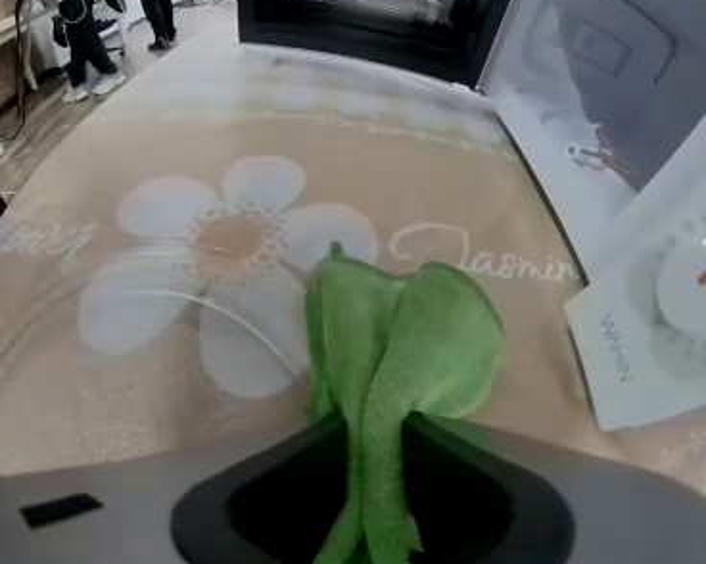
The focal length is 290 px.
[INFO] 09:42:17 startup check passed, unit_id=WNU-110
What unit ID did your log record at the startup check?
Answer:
The log recorded the unit ID WNU-110.
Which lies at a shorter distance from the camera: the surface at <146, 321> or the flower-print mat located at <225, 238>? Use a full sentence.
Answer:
Measured from the camera, the closer of the surface at <146, 321> and the flower-print mat located at <225, 238> is the surface at <146, 321>.
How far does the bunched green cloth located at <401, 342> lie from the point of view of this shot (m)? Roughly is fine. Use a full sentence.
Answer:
The camera sees the bunched green cloth located at <401, 342> at a depth of 0.11m.
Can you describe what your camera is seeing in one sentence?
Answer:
My gripper is holding a green cloth over a table with a flower-print cover, with an open white appliance ahead and people's legs in the background.
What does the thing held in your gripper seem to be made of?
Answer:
It seems to be made of soft, woven fabric.
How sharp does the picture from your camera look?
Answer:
Somewhat soft and blurry
